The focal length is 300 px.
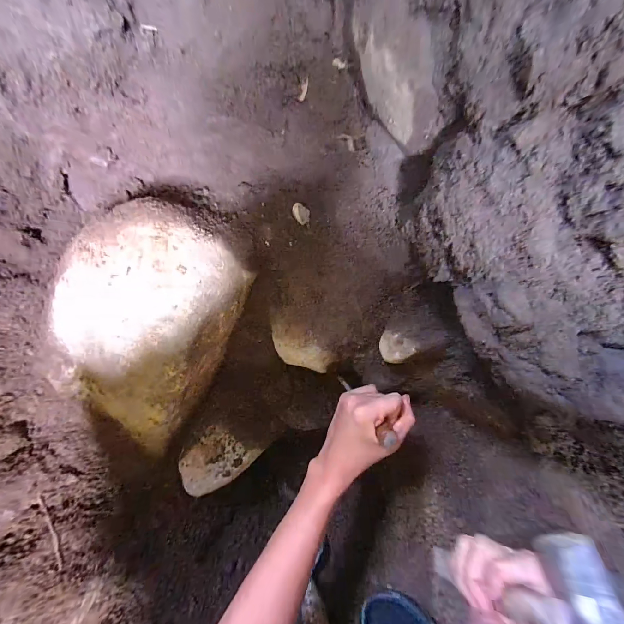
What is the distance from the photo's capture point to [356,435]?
0.33m

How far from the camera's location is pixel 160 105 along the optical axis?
35.3 centimetres

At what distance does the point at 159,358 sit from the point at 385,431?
270mm

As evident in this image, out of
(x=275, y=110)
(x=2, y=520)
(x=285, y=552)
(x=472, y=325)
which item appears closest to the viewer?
(x=472, y=325)

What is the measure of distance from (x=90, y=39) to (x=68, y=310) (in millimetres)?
282

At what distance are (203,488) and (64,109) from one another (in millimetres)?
494

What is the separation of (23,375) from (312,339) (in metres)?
0.43

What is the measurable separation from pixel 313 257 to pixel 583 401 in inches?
12.79

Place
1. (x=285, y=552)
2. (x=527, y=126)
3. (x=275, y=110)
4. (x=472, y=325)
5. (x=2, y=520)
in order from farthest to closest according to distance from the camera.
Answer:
(x=2, y=520), (x=275, y=110), (x=285, y=552), (x=472, y=325), (x=527, y=126)

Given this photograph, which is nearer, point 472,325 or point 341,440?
point 472,325

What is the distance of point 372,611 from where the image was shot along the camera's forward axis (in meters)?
0.41

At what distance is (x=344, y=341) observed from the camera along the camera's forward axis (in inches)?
16.17

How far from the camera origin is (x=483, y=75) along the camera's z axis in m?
0.19

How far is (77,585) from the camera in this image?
38.1cm

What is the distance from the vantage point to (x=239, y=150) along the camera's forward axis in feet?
1.32

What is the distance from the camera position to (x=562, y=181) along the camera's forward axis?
185 millimetres

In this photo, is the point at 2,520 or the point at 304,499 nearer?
the point at 304,499

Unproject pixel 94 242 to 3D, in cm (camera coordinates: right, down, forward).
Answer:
(-25.1, -8.1, 34.2)

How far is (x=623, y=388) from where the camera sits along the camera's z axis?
0.20 metres

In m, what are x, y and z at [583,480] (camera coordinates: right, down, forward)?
(0.297, 0.184, 0.324)

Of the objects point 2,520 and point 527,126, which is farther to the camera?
point 2,520

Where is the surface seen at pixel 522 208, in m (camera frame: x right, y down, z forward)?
(0.145, -0.071, 0.204)

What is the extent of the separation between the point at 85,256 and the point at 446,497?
57.7 centimetres
